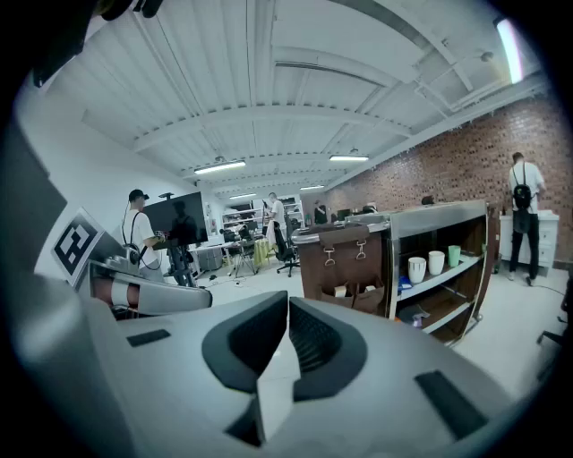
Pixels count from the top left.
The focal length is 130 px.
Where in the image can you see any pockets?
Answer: <354, 291>
